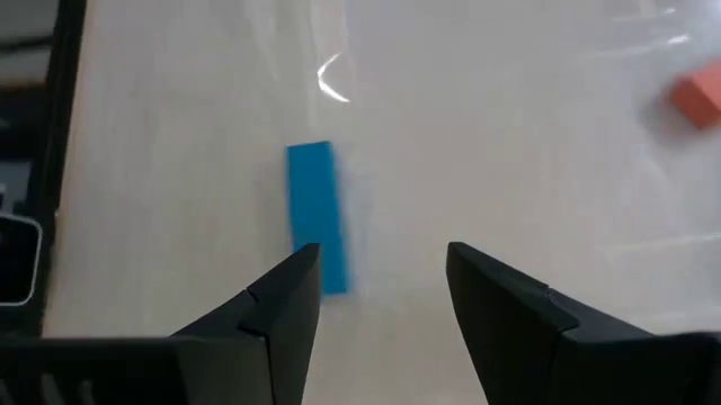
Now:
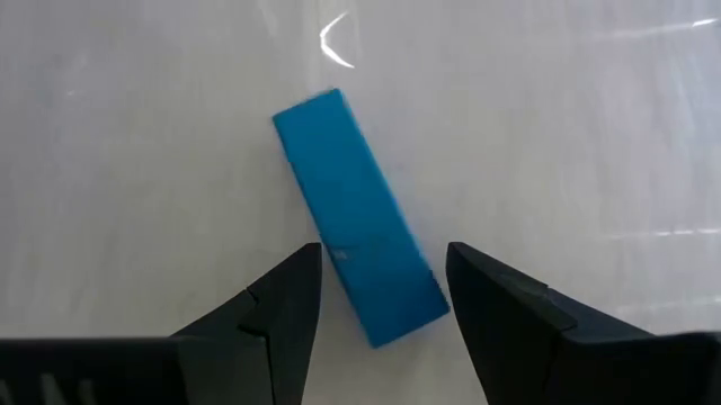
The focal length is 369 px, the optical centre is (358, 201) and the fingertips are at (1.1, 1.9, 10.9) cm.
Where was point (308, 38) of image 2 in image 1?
[307, 81]
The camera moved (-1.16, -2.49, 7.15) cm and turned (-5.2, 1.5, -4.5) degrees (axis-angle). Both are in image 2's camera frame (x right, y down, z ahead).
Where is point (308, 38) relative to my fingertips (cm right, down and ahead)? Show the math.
Same point in image 1: (307, 81)
Lens distortion: small
With the camera's turn undone = (307, 81) rotated by (5.2, -1.5, 4.5) degrees = (306, 38)
Disparity in x = 306 - 308 = -2 px, too small to triangulate
Depth by eye: about 12.8 cm
Right of the camera = (x - centre x) * depth / focal length = (308 - 358) * 12.8 / 369 = -1.7 cm
Down from the camera = (y - centre y) * depth / focal length = (38 - 201) * 12.8 / 369 = -5.7 cm
From the fingertips = (right, down, depth) - fingertips = (-1.7, -5.7, 12.8) - (1.1, 1.9, 10.9) = (-2.8, -7.6, 1.9) cm
Between the fingers? no
